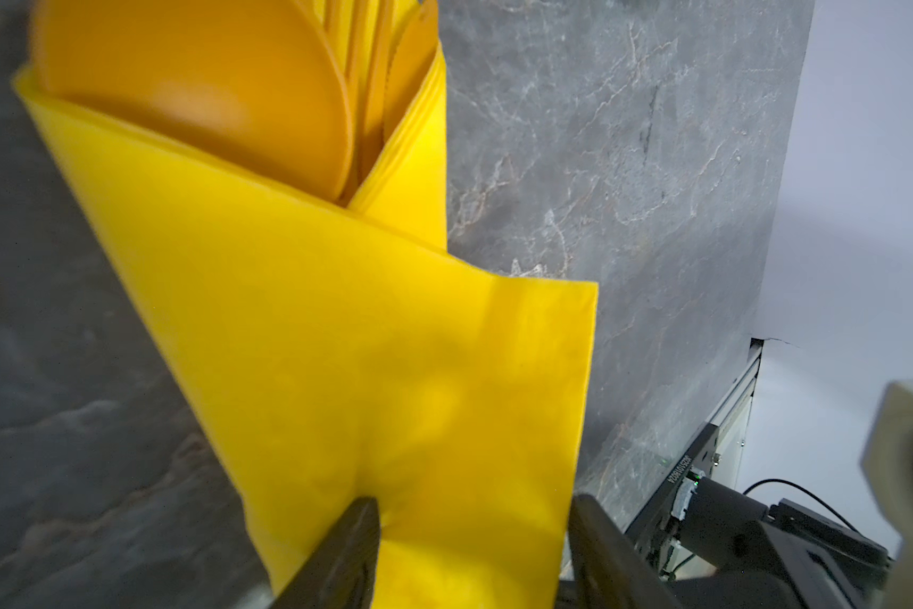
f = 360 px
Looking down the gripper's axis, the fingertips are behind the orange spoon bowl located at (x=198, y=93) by 1.1 centimetres.
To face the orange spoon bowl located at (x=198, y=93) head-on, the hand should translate 4.6 centimetres to the left and 9.2 centimetres up.
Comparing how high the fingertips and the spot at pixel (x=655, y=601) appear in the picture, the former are higher.
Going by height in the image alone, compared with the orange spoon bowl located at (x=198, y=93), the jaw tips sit lower.
